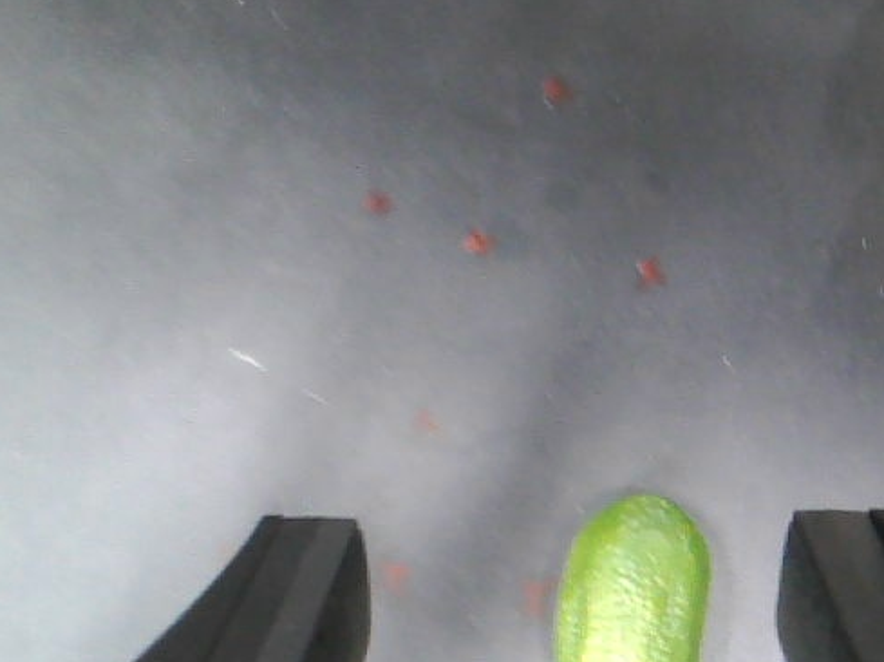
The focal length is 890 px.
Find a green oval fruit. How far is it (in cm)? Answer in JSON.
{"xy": [631, 601], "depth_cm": 28.7}
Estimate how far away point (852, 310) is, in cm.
35.6
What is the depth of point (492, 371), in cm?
36.0
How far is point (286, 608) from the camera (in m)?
0.10
